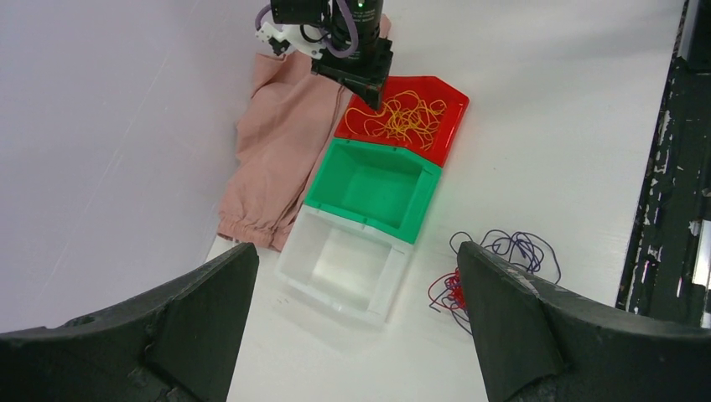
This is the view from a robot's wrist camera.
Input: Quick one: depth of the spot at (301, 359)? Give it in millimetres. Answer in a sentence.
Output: From where the picture was taken, the spot at (301, 359) is about 565 mm away.
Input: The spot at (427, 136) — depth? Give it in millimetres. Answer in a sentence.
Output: The estimated depth of the spot at (427, 136) from the camera is 577 mm.
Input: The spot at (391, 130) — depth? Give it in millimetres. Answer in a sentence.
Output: In this image, the depth of the spot at (391, 130) is roughly 583 mm.
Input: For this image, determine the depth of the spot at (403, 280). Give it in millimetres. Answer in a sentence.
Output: The camera is separated from the spot at (403, 280) by 528 mm.
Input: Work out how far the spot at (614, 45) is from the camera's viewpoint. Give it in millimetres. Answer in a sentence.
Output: In camera coordinates, the spot at (614, 45) has a depth of 495 mm.
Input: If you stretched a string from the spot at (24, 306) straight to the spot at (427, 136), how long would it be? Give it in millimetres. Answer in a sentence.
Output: A string stretched from the spot at (24, 306) to the spot at (427, 136) would measure 686 mm.
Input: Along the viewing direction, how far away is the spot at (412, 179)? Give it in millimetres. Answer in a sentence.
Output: Seen from the camera, the spot at (412, 179) lies at a depth of 577 mm.
